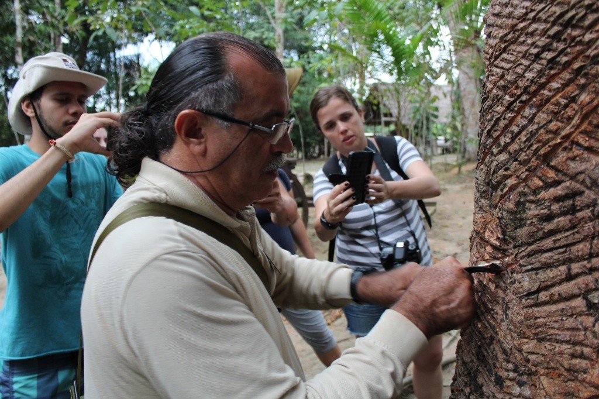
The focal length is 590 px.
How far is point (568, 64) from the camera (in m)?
0.745
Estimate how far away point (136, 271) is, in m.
0.776
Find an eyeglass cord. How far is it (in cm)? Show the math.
Pixel: (215, 166)
Opposite edges: (173, 169), (251, 131)
Size in pixels = √((251 - 173)² + (169 - 131)²) = 87 px
Real size ≈ 13.4 cm
Distance from the camera = focal length · real size / size in pixels = 590 · 13.4 / 87 = 90.9 cm
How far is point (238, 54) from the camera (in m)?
0.913
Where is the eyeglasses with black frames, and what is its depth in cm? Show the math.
Pixel: (271, 131)
Opposite edges: (196, 109), (289, 132)
Size in pixels = √((289 - 196)² + (132 - 109)²) = 96 px
Real size ≈ 15.2 cm
Distance from the camera = focal length · real size / size in pixels = 590 · 15.2 / 96 = 93.4 cm
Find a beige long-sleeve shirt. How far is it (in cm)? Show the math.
Pixel: (218, 312)
Opposite edges: (89, 274), (407, 365)
Size in pixels = √((407 - 89)² + (365 - 274)²) = 331 px
Real size ≈ 44.5 cm
Distance from the camera = focal length · real size / size in pixels = 590 · 44.5 / 331 = 79.3 cm
